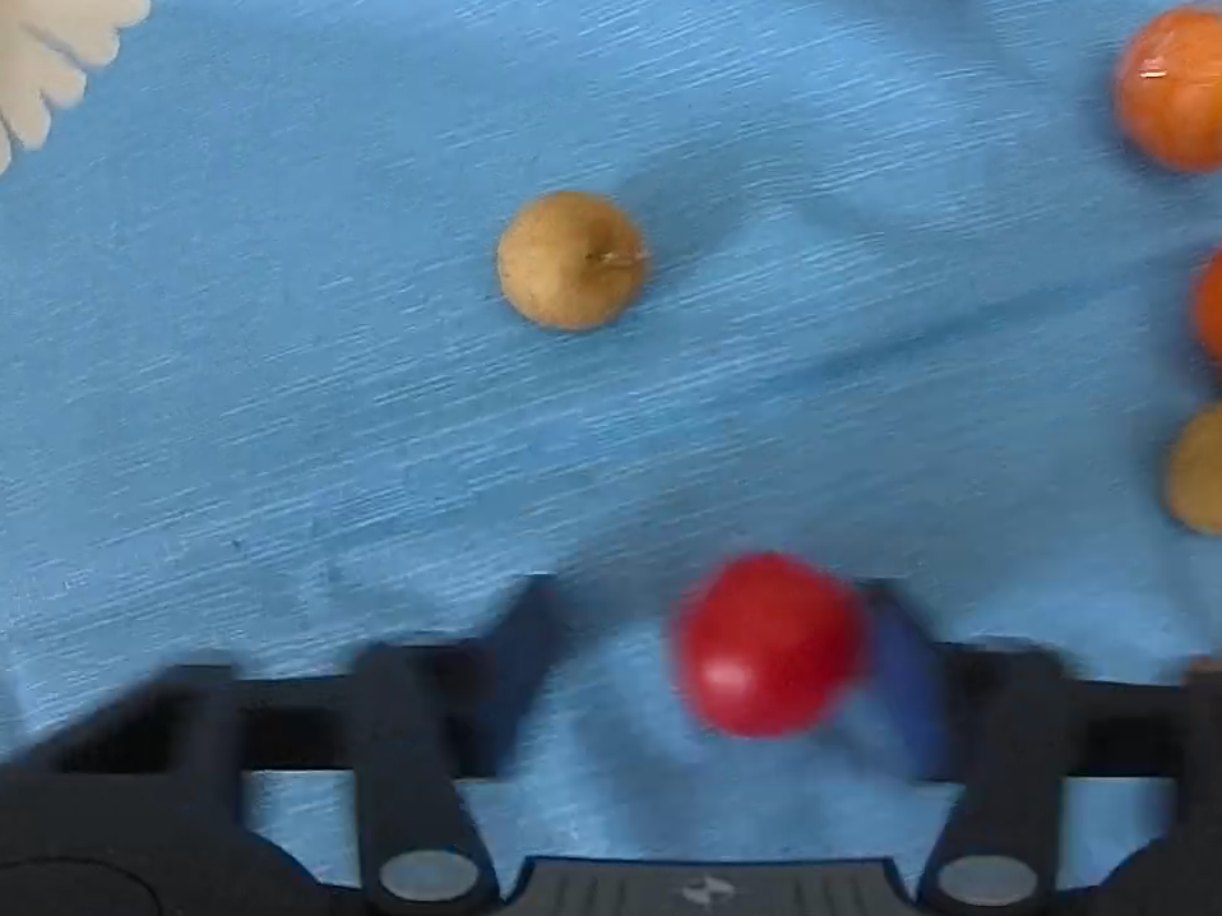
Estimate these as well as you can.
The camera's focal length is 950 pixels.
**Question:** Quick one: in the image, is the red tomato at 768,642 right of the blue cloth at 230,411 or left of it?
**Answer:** right

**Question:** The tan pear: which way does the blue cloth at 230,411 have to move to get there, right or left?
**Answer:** right

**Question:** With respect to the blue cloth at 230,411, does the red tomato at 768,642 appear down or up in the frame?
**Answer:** down

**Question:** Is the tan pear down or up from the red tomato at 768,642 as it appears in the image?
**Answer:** up

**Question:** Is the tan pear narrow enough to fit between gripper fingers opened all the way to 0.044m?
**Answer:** yep

